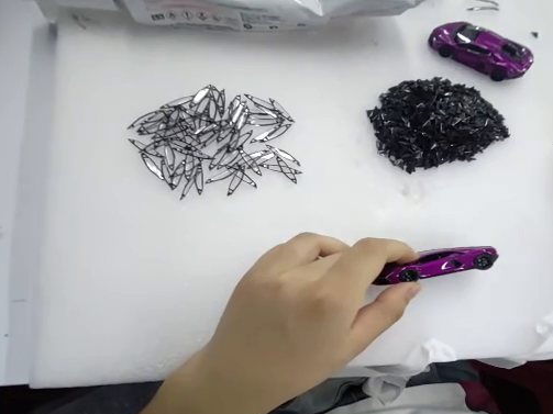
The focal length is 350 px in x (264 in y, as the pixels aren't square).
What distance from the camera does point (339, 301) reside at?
0.444 ft

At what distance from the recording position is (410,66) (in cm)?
26.4

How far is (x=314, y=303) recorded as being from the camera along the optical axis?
5.33 inches

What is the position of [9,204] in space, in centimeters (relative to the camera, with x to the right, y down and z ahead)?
(-16.2, 0.2, 24.5)

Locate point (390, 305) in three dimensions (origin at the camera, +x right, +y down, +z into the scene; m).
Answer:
(0.055, 0.064, 0.154)

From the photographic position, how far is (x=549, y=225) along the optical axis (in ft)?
0.683

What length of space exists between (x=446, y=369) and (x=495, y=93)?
329mm

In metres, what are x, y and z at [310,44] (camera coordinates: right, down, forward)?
(0.027, -0.144, 0.271)

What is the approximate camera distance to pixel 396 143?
0.230m

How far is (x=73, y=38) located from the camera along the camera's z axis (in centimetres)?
26.7

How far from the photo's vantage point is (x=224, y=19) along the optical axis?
0.867ft

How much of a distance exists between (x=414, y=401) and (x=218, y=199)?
0.926 feet

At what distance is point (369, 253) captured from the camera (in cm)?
14.8

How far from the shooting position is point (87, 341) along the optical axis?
19.0 centimetres
